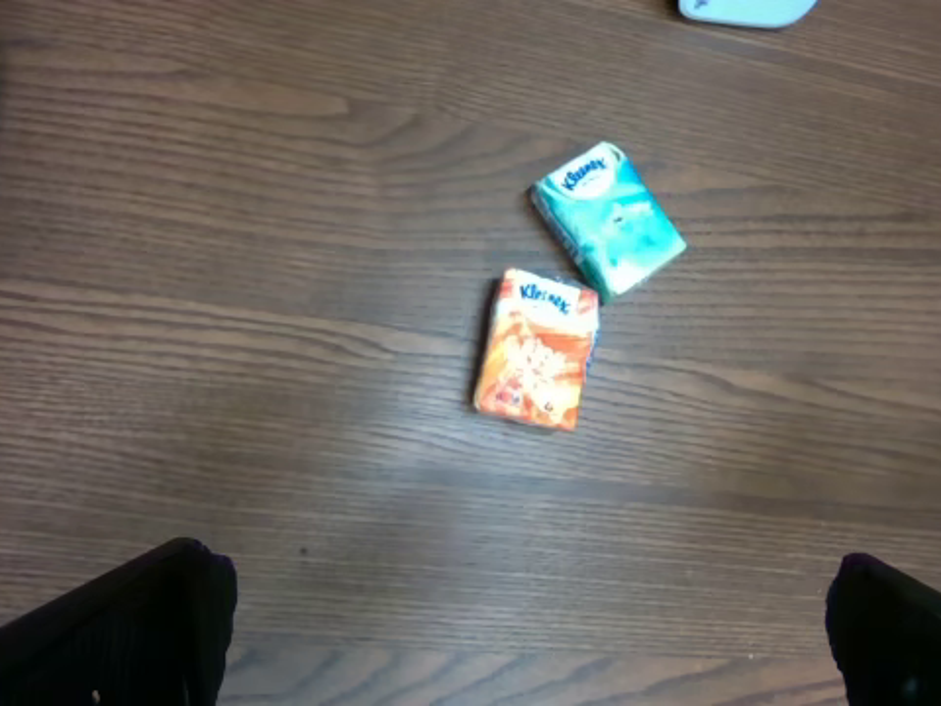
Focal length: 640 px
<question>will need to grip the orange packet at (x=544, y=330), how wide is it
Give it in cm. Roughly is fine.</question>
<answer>5 centimeters</answer>
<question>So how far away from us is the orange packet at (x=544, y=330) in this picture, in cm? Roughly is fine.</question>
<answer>I'd estimate 32 centimeters.</answer>
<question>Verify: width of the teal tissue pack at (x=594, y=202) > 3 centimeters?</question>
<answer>yes</answer>
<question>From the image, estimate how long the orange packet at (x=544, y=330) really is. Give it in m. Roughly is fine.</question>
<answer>0.07 meters.</answer>
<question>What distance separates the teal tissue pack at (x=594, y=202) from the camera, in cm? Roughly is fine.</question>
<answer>I'd say 34 centimeters.</answer>
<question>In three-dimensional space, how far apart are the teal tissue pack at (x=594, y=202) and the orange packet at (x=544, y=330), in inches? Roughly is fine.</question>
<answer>approx 3 inches</answer>
